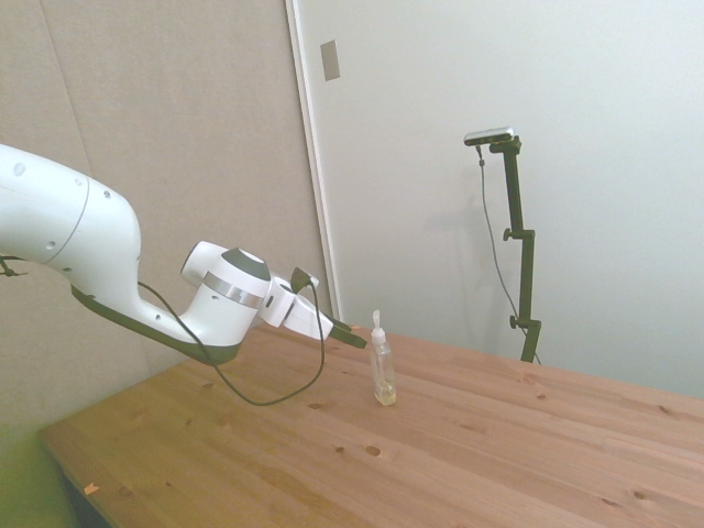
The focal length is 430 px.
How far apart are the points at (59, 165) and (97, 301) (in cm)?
15.9
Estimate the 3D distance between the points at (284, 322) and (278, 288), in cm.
5.9
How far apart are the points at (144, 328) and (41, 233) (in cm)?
18.1
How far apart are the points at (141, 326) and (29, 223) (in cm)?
18.9
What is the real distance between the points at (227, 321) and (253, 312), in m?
0.045
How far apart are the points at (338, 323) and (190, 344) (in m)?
0.336
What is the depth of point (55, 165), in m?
0.451
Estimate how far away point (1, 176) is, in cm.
40.2
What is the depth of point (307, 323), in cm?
71.9
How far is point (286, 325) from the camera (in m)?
0.718
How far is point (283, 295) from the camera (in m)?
0.718
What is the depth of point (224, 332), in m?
0.637
